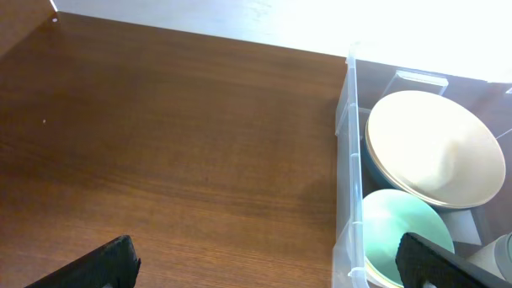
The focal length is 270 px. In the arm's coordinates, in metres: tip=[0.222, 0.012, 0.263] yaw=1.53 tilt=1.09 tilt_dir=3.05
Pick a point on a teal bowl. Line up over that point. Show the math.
Teal bowl: pixel (396, 232)
Where the gripper would land: below the picture
Gap right in the picture: about 0.201 m
Gap up in the picture: about 0.104 m
Picture right, in the arm's axes = (cos(yaw), sin(yaw)) = (cos(1.53), sin(1.53)) = (0.041, 0.999)
Picture up, in the arm's axes = (-sin(yaw), cos(yaw)) = (-0.999, 0.041)
Move = gap right * picture right + gap up * picture up = 0.201 * (0.041, 0.999) + 0.104 * (-0.999, 0.041) = (-0.096, 0.205) m
Target = tip + move = (0.222, 0.012) + (-0.096, 0.205) = (0.126, 0.217) m
Distance to move = sqrt((-0.096)^2 + 0.205^2) = 0.226 m
Already lined up (within 0.02 m)? 0.226 >= 0.02, so no
